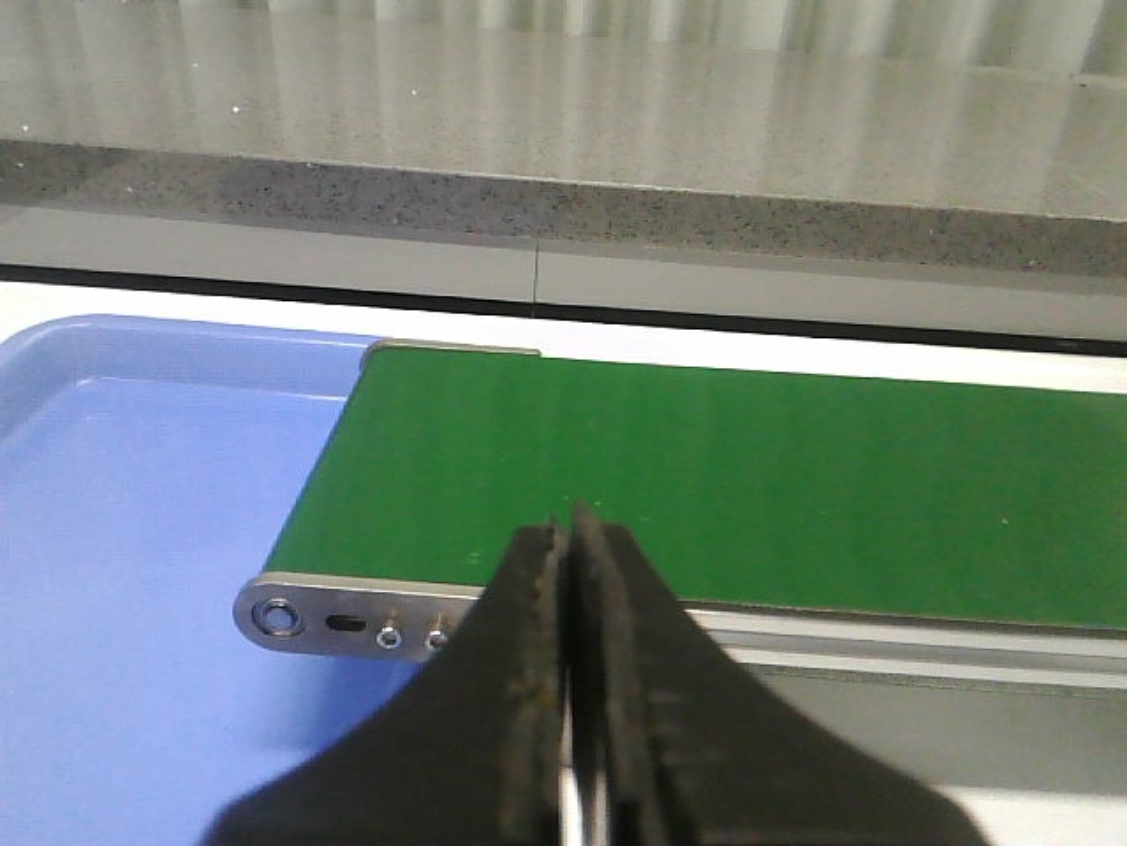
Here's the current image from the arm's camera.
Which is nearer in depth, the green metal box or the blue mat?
the green metal box
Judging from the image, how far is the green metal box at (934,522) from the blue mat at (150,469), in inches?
13.4 inches
